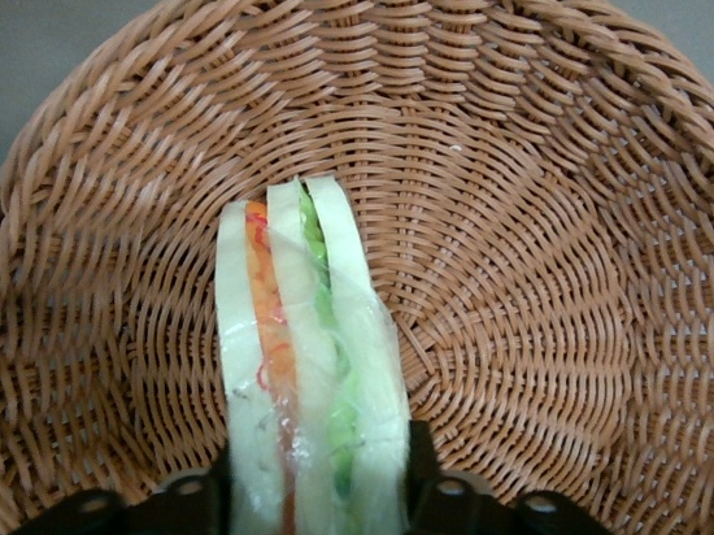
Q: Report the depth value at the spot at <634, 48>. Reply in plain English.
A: The spot at <634, 48> appears at a camera distance of 17 cm.
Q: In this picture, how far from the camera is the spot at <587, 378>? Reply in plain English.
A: The distance between the camera and the spot at <587, 378> comes out to 21 cm.
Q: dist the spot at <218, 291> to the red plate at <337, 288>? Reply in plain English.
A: I don't see any red plate in this image.
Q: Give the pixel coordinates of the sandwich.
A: <305, 382>
